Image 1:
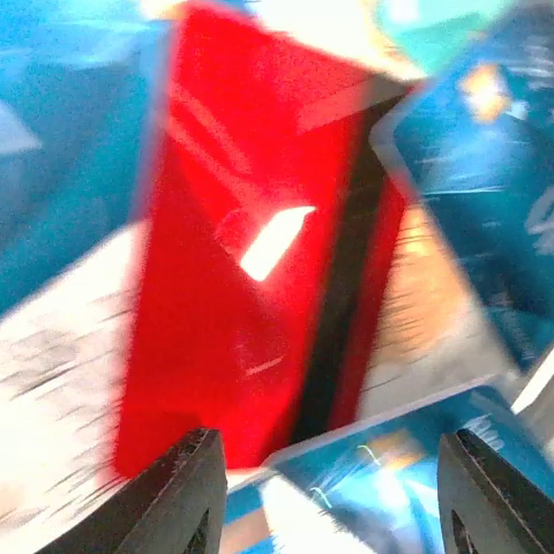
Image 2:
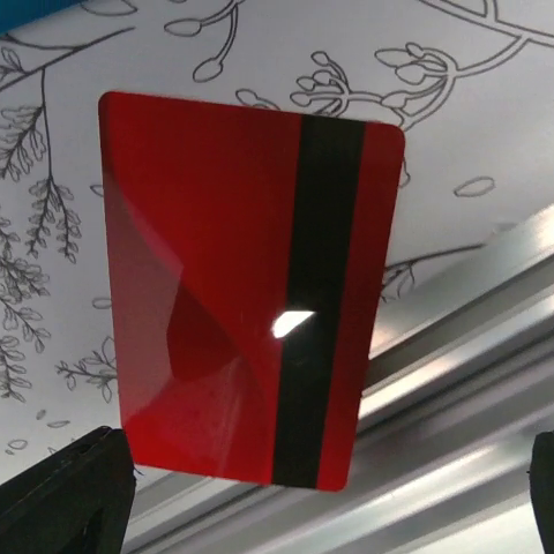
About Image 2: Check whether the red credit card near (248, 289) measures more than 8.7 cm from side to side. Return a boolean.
false

